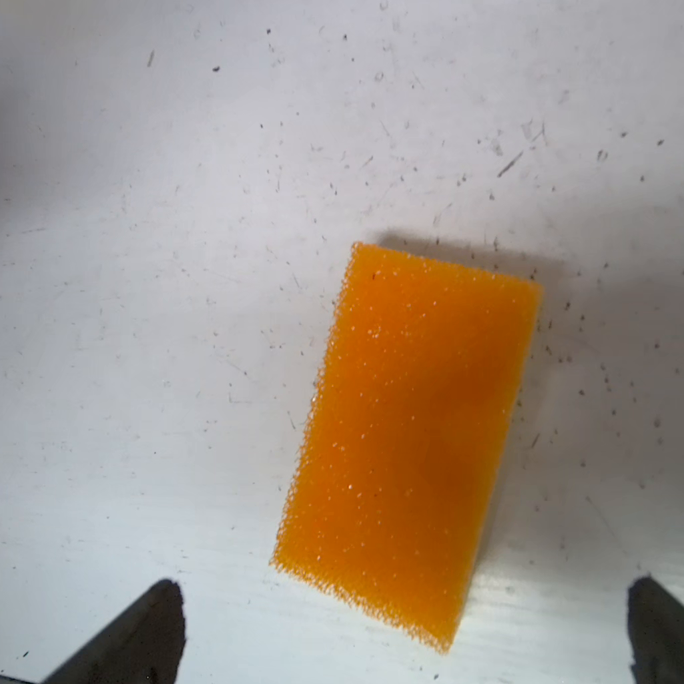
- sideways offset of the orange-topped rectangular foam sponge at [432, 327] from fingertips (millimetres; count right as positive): +10
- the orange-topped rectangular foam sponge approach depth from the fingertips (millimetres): 75
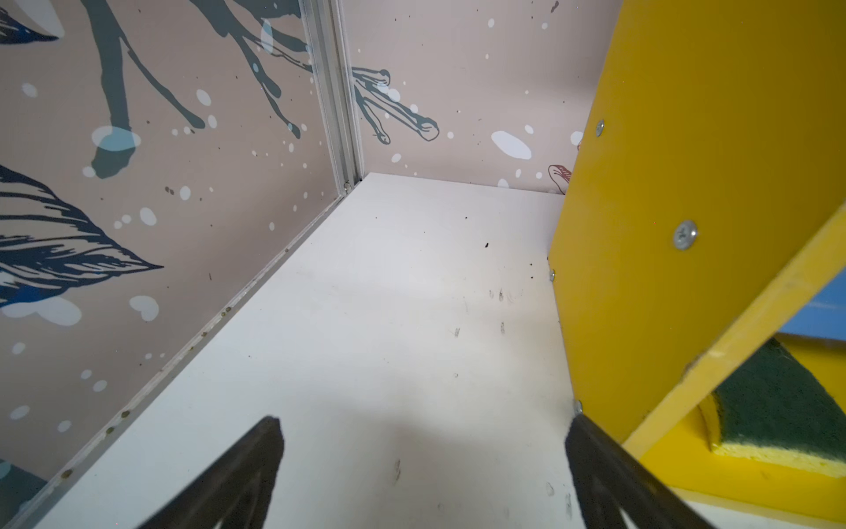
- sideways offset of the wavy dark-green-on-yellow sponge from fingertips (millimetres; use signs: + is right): +197
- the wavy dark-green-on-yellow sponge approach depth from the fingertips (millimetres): 47
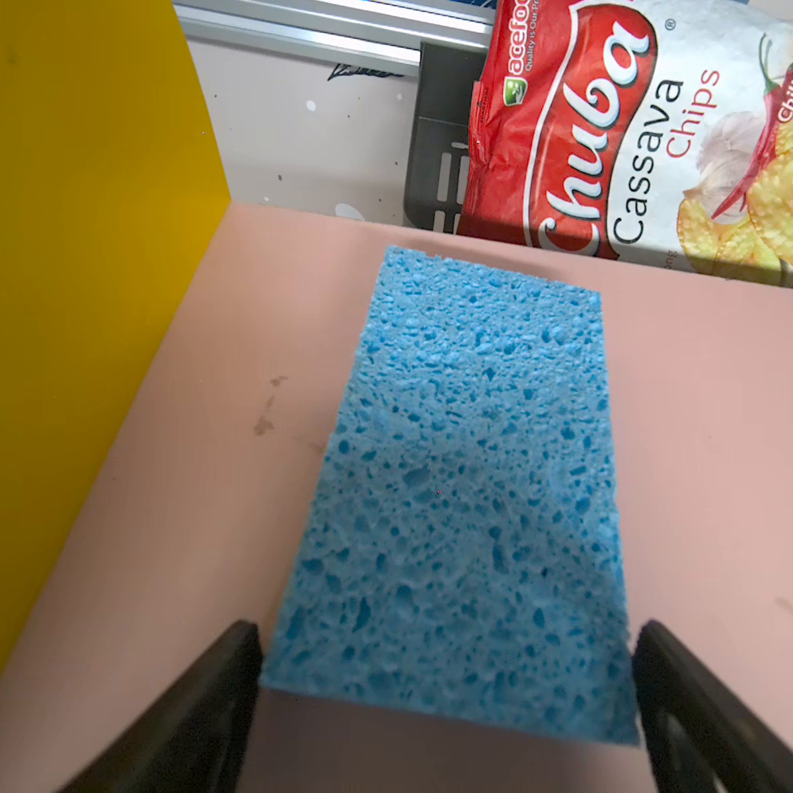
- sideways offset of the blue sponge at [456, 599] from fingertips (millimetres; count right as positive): +4
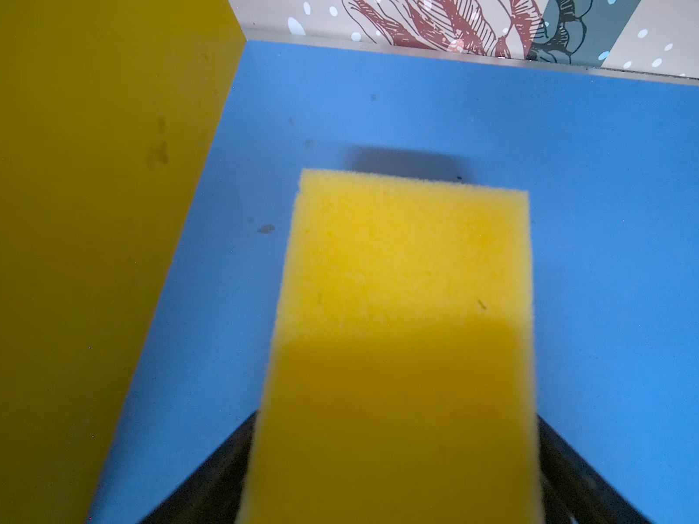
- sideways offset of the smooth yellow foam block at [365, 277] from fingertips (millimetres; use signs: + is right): -6
